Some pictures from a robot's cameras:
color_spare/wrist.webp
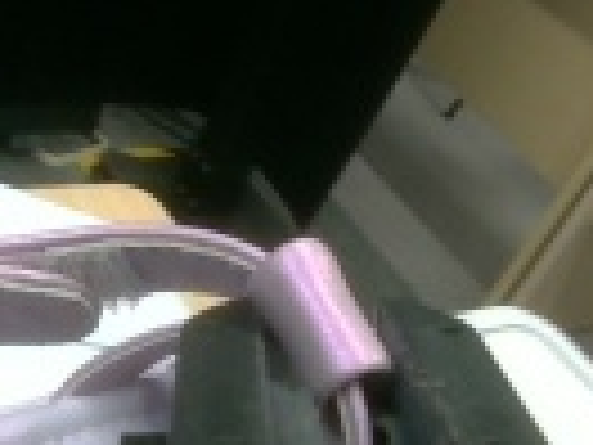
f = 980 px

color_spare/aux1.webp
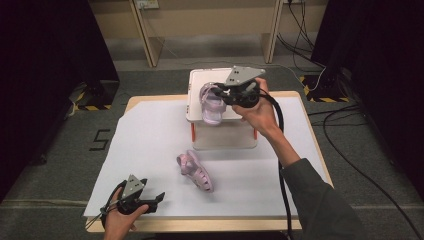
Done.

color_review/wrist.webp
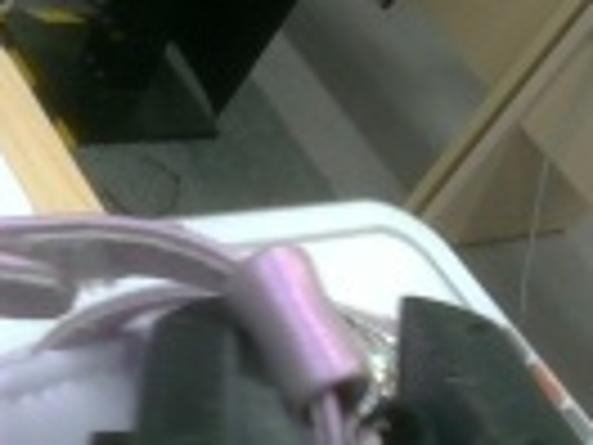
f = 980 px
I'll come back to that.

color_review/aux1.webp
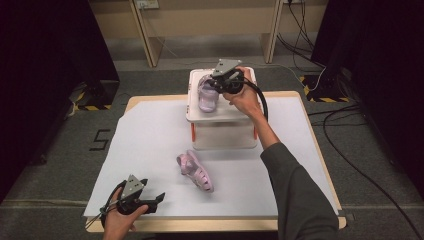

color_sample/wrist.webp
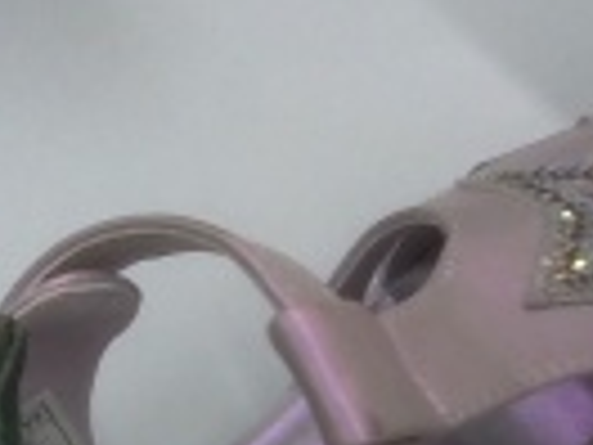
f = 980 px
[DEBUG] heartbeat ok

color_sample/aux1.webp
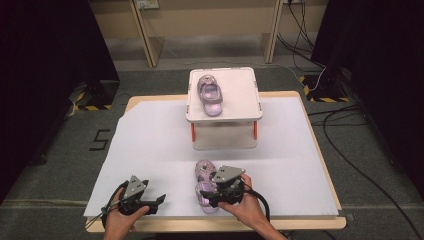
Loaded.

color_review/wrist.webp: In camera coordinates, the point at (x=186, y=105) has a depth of 1.71 m.
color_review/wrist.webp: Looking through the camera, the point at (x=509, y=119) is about 1.66 m away.
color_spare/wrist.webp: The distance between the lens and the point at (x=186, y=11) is 1.53 m.
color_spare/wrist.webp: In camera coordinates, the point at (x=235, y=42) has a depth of 1.64 m.
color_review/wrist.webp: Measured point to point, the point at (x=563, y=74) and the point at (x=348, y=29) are 0.87 m apart.
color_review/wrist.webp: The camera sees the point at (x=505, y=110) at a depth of 1.66 m.
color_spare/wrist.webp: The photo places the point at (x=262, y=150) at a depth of 1.70 m.
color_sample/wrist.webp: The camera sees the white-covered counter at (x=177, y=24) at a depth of 0.25 m.
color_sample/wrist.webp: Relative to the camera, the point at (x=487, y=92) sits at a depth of 0.23 m.
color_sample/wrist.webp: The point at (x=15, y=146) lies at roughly 0.22 m from the camera.
